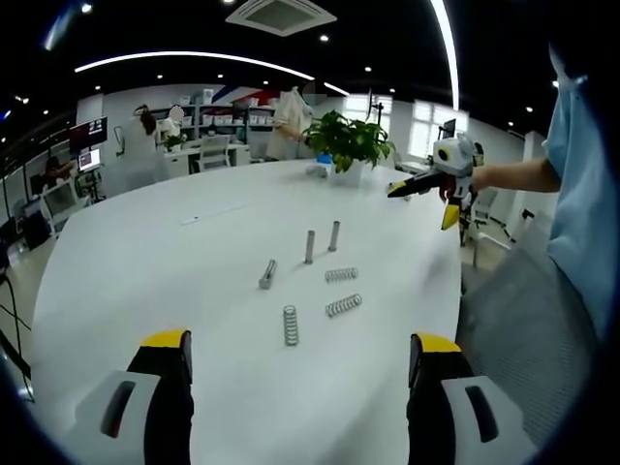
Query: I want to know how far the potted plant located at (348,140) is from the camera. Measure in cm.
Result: 74 centimeters
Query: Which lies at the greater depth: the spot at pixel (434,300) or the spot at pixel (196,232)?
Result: the spot at pixel (196,232)
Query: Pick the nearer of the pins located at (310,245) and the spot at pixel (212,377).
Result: the spot at pixel (212,377)
